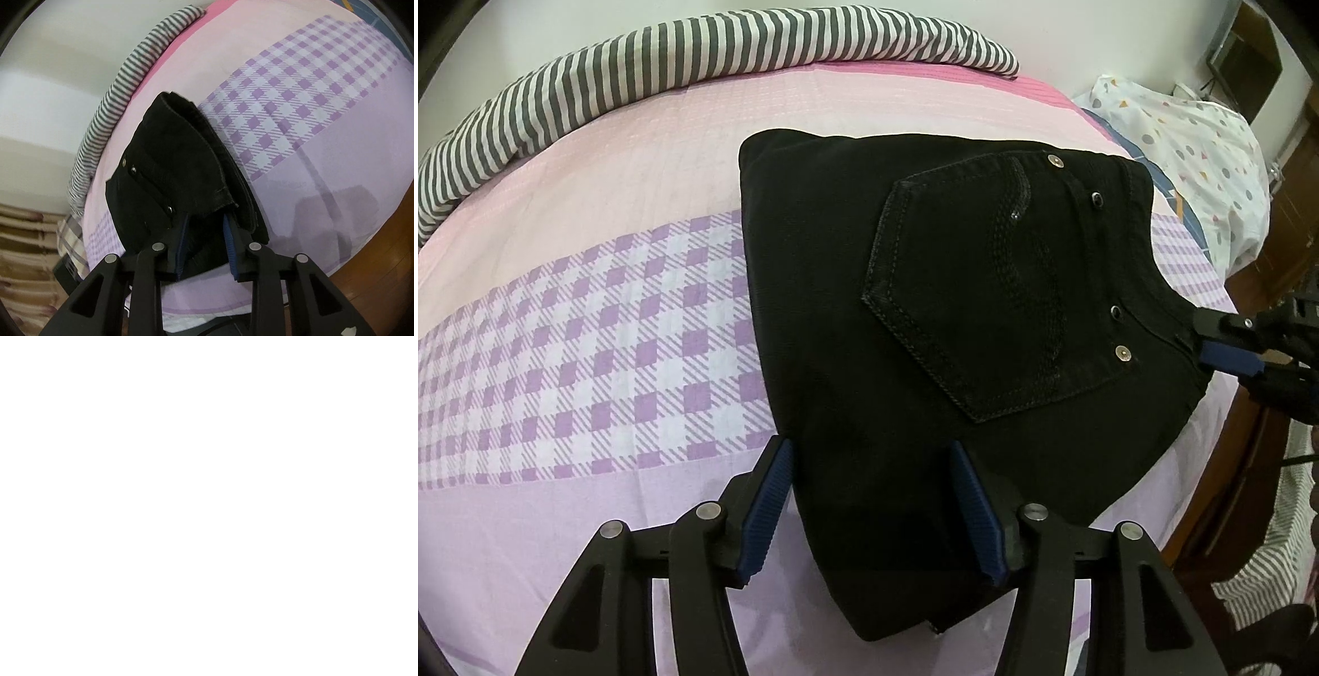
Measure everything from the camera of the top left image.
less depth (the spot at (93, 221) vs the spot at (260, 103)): spot at (260, 103)
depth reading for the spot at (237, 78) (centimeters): 18.1
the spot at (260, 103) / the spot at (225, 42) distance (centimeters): 16.5
